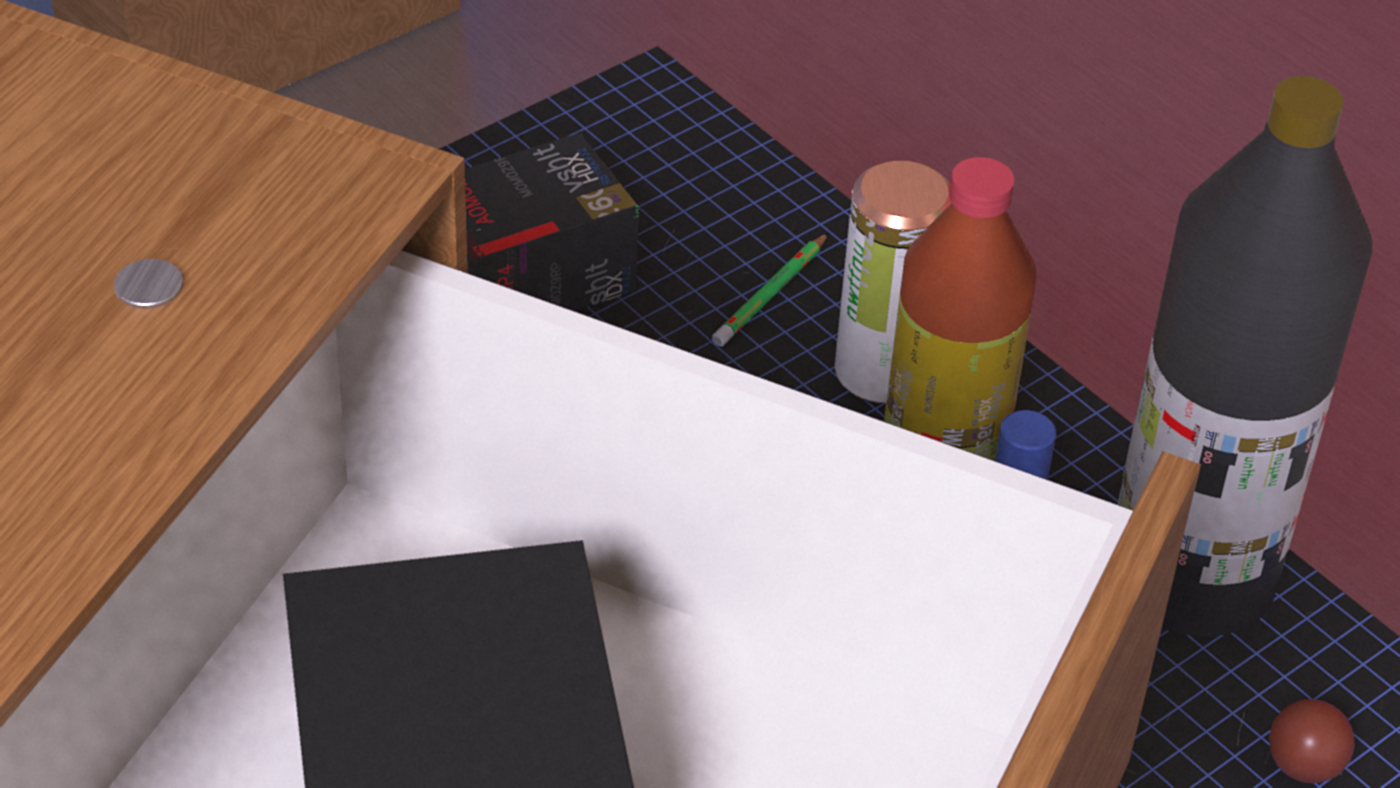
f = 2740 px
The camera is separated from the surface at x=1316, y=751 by 1.29 m.
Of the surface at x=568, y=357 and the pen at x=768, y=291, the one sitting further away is the pen at x=768, y=291.
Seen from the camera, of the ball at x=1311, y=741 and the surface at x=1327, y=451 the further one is the surface at x=1327, y=451.
